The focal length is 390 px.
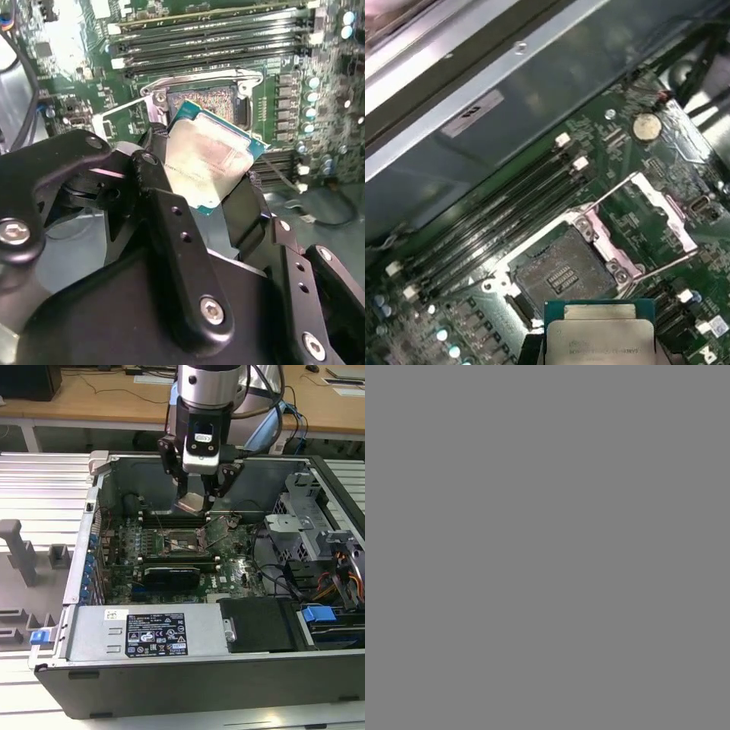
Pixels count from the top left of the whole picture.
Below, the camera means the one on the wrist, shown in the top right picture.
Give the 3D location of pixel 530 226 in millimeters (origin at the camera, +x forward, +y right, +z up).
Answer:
(281, -12, -32)

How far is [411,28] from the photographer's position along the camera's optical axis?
1.068 feet

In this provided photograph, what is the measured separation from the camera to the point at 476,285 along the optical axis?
0.927ft

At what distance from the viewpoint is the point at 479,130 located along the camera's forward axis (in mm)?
202

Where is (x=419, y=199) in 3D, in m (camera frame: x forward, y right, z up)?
(0.244, -0.078, -0.010)

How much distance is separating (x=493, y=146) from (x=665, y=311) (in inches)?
6.46

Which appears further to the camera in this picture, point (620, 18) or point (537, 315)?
point (537, 315)

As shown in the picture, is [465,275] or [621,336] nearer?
[621,336]

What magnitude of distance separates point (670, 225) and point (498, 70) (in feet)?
0.59

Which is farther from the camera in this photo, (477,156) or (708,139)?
(708,139)

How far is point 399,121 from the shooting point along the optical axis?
0.460 feet

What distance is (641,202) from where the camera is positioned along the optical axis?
0.907ft

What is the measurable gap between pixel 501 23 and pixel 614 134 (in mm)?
159

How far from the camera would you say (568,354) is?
0.15 m

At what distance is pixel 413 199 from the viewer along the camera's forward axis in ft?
0.78

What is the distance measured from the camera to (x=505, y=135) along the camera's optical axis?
237mm
